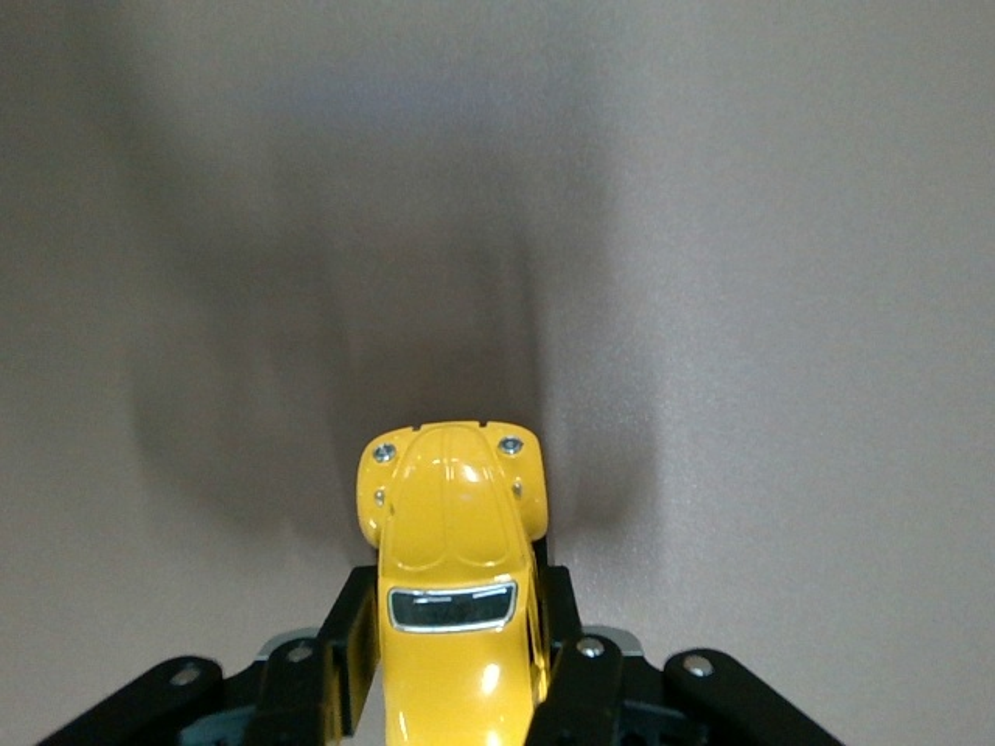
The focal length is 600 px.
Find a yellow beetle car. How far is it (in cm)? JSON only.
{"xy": [451, 493], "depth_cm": 13.9}
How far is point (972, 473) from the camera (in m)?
0.16
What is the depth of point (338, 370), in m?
0.16
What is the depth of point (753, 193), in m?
0.15
